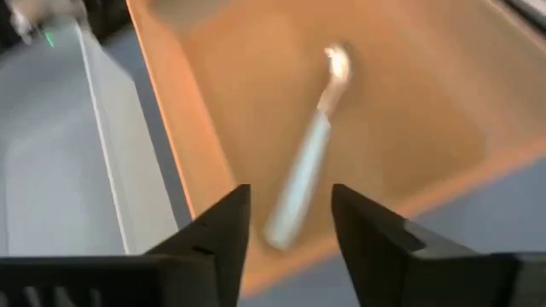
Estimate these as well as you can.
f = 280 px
Side to side, the width of the pale teal handle is about 20 mm.
The object referred to as the pale teal handle is roughly 100 mm long.
As far as I can tell, the pale teal handle is 198 mm from the camera.
